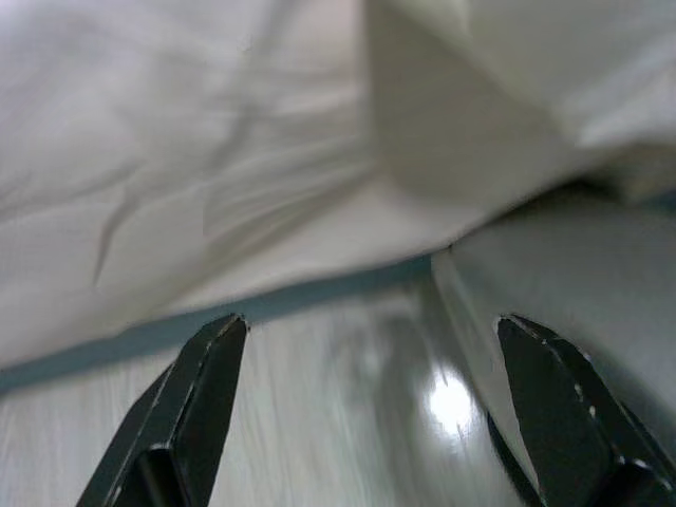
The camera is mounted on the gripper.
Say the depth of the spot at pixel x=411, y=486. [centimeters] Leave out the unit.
43.9
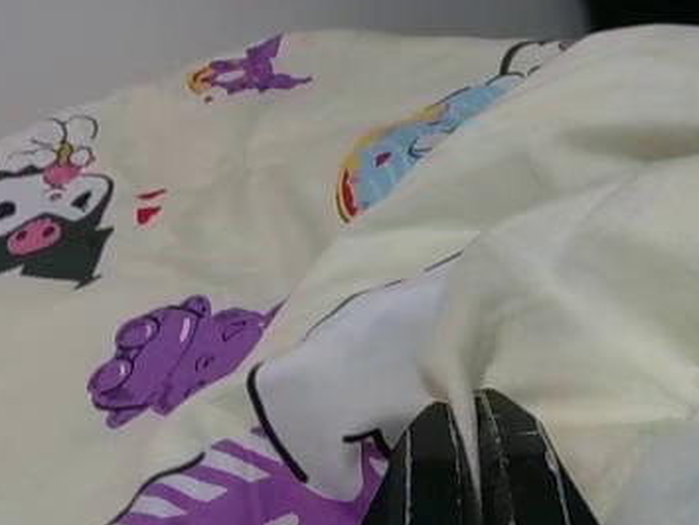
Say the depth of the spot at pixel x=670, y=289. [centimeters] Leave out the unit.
12.2
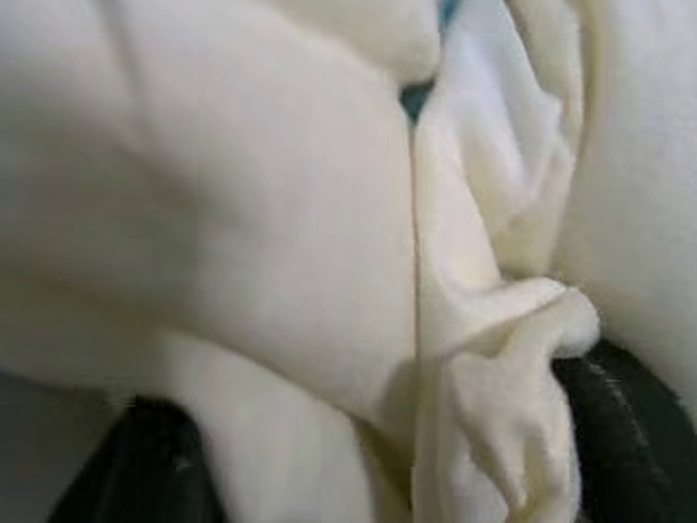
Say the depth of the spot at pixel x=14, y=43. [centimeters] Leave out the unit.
6.0
